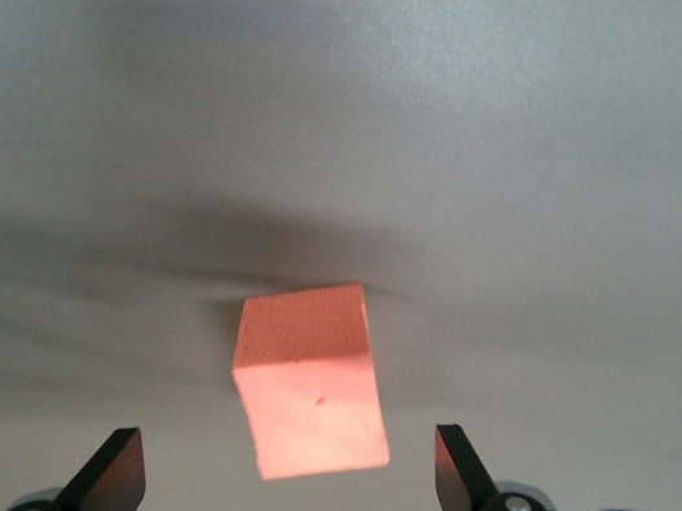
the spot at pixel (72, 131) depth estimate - 8.5 inches
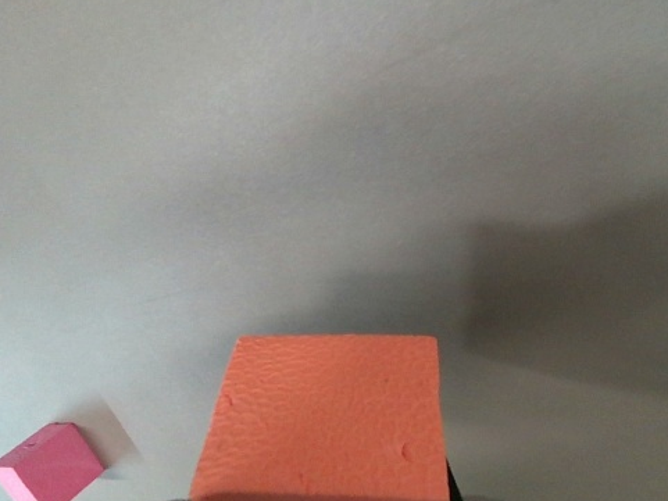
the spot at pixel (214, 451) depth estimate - 4.9 inches
